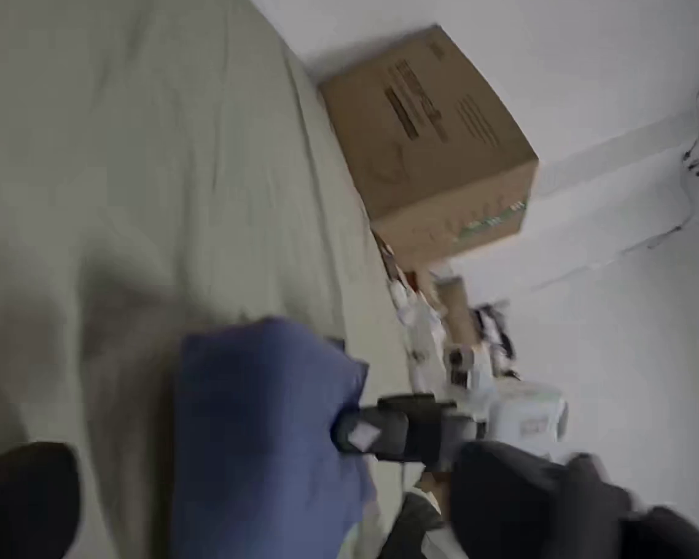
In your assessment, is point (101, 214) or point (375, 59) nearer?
point (101, 214)

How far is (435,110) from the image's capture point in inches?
36.83

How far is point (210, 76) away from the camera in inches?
10.73

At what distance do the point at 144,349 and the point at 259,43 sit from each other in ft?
1.97

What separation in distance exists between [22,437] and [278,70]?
0.67m

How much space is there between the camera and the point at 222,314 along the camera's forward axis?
0.18 m

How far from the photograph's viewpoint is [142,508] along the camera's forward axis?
93 millimetres

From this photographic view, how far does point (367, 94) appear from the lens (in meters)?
1.02

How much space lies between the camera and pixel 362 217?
0.81m

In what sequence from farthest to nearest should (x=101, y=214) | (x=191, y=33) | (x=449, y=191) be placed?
(x=449, y=191) > (x=191, y=33) > (x=101, y=214)

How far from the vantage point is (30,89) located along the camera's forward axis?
9.1cm

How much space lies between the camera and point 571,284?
10.022ft

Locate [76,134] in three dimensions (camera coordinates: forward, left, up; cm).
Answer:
(11.4, 11.8, 6.8)

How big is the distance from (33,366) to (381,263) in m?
0.80

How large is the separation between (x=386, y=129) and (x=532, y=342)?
9.147 ft

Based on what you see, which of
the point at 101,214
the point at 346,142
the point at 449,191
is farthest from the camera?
the point at 346,142

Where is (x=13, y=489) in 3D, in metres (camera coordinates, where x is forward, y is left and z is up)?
(0.037, 0.062, -0.043)

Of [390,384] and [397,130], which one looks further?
[397,130]

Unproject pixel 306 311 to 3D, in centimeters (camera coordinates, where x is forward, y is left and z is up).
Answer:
(29.8, 3.6, -2.8)

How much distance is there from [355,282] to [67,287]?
42.7 centimetres

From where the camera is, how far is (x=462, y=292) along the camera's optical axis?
6.482 feet

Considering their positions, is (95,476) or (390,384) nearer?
(95,476)

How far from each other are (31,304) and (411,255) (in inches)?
46.90
